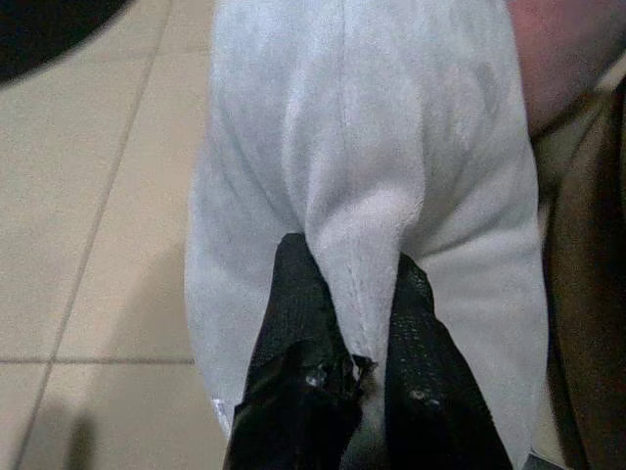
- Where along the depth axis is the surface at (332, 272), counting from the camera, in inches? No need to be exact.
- The depth is 3 inches.
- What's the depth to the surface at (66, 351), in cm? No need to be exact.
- The surface at (66, 351) sits about 52 centimetres away.
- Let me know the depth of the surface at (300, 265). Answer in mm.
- 73 millimetres.
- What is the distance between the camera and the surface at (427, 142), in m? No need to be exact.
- The depth is 0.08 metres.
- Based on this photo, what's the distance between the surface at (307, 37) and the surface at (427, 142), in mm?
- Best guess: 33 millimetres.
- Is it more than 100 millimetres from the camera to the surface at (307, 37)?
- No
